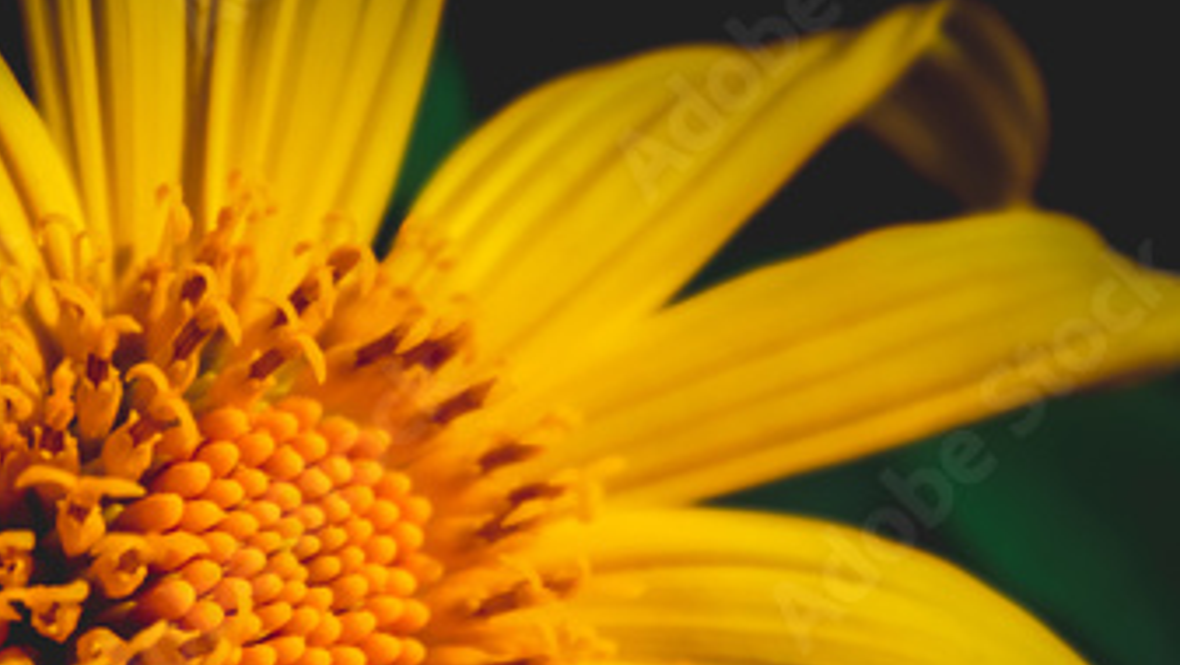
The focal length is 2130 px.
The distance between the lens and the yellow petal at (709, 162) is 0.092 metres.
